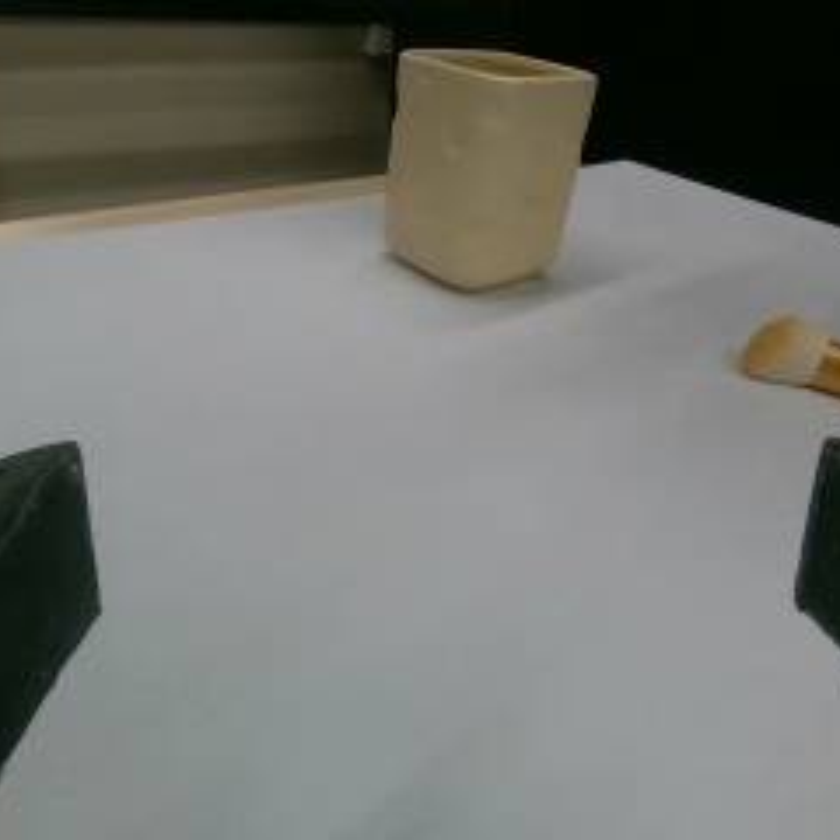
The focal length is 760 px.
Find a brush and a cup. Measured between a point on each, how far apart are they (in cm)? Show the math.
Brush: pixel (789, 358), depth ≈ 34.4 cm
Cup: pixel (491, 106), depth ≈ 35.1 cm
Gap in the image plane ≈ 17.8 cm
Depth gap = 35.1 − 34.4 = 0.7 cm
Distance = √(gap in the image plane² + depth gap²) = √(17.8² + 0.7²) = 17.8 cm
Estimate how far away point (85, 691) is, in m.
0.182
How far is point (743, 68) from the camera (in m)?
0.987
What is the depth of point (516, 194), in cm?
37.9
